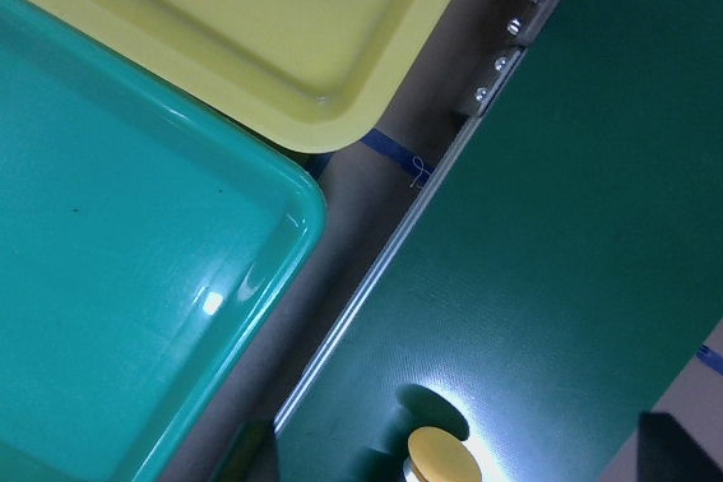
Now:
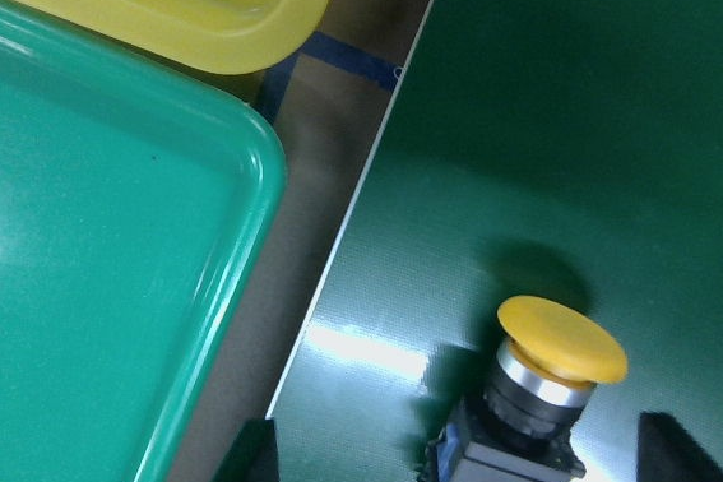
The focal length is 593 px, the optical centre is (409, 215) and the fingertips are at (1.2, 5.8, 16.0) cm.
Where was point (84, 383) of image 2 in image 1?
[128, 350]
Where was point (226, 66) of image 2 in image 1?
[301, 146]
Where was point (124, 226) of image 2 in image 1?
[187, 237]
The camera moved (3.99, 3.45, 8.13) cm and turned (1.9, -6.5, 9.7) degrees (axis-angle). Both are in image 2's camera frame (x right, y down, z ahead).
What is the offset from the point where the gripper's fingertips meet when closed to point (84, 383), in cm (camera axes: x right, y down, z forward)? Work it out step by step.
Same point in image 1: (128, 350)
Lens distortion: small
Corrected for the turn = (128, 350) rotated by (-1.9, 6.5, -9.7) degrees = (231, 403)
Parallax in x = 231 − 84 = 147 px
Pixels from centre = 231 − 409 = -178 px
Depth = (focal length × move right − pixels from centre × move ahead) / parallax = (593 × 3.99 − (-178) × 8.13) / 147 = (2366.07 − (-1447.14)) / 147 = 3813.21 / 147 = 25.9 cm
Right of the camera = (x − centre x) × depth / focal length = (84 − 409) × 25.9 / 593 = -14.2 cm
Down from the camera = (y − centre y) × depth / focal length = (383 − 215) × 25.9 / 593 = 7.3 cm
Offset = (right, down, depth) − fingertips = (-14.2, 7.3, 25.9) − (1.2, 5.8, 16.0) = (-15.4, 1.5, 9.9) cm
Would closing now pinch that exact spot? no
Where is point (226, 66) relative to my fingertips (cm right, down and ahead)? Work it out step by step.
Same point in image 1: (301, 146)
Lens distortion: small
Corrected for the turn = (301, 146) rotated by (-1.9, 6.5, -9.7) degrees = (361, 180)
Parallax in x = 361 − 226 = 135 px
Pixels from centre = 361 − 409 = -48 px
Depth = (focal length × move right − pixels from centre × move ahead) / parallax = (593 × 3.99 − (-48) × 8.13) / 135 = (2366.07 − (-390.24)) / 135 = 2756.31 / 135 = 20.4 cm
Right of the camera = (x − centre x) × depth / focal length = (226 − 409) × 20.4 / 593 = -6.3 cm
Down from the camera = (y − centre y) × depth / focal length = (66 − 215) × 20.4 / 593 = -5.1 cm
Offset = (right, down, depth) − fingertips = (-6.3, -5.1, 20.4) − (1.2, 5.8, 16.0) = (-7.5, -10.9, 4.4) cm
Would closing now pinch that exact spot? no
